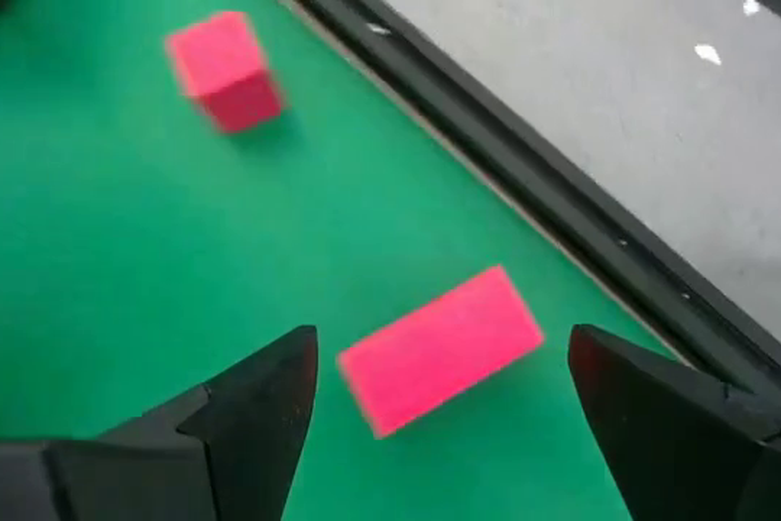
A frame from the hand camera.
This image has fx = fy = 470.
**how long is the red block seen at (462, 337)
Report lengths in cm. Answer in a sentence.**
Taking its longest dimension, the red block seen at (462, 337) measures about 6.2 centimeters.

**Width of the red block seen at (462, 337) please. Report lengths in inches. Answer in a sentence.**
Measured across, the red block seen at (462, 337) comes to 1.1 inches.

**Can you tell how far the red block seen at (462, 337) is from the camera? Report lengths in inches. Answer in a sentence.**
The red block seen at (462, 337) appears at a camera distance of 6.0 inches.

